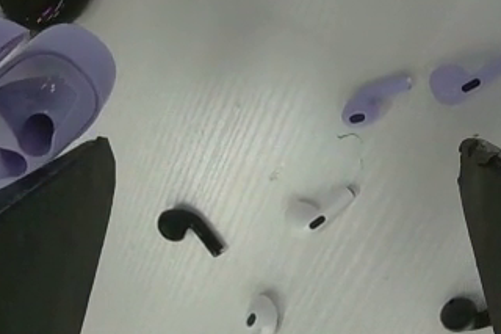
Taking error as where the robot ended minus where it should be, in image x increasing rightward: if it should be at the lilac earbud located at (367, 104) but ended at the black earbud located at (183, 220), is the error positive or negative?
negative

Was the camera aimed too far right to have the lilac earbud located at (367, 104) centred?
no

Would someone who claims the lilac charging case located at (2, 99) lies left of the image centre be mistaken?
no

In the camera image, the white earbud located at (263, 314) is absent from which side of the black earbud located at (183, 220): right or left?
left

